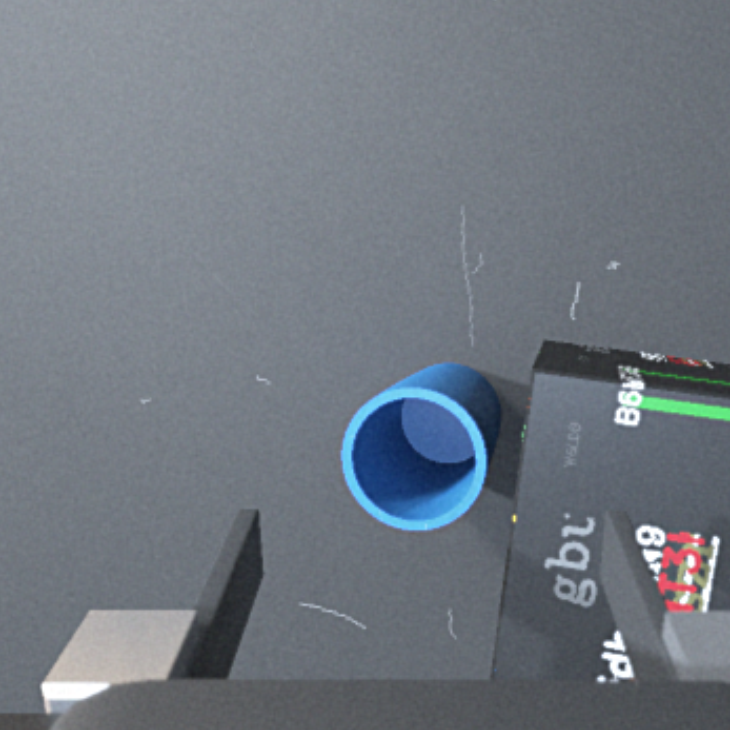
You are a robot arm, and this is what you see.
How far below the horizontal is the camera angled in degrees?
74°
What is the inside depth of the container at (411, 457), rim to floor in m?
0.046 metres
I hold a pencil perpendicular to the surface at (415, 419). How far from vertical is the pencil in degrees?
1°
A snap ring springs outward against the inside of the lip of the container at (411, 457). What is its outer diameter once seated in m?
0.027 metres
